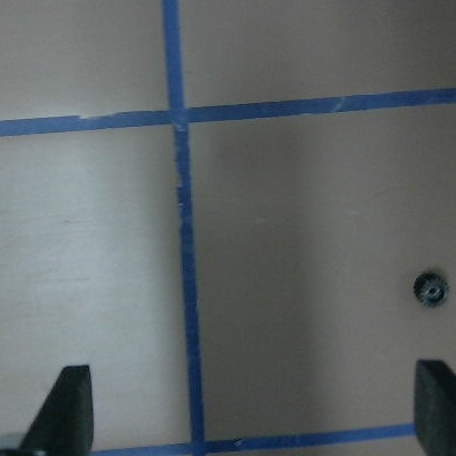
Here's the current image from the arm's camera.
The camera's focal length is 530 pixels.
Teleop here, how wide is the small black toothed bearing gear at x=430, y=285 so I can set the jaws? That'd be about 2.4 centimetres.
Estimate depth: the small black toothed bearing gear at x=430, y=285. The depth is 36.8 centimetres.
